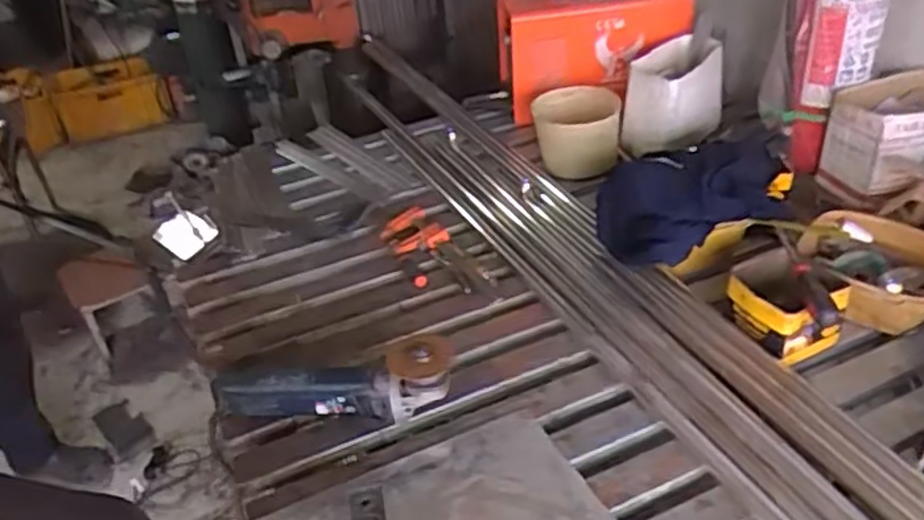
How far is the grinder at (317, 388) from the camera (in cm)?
96.6
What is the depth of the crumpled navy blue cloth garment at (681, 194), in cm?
115.3
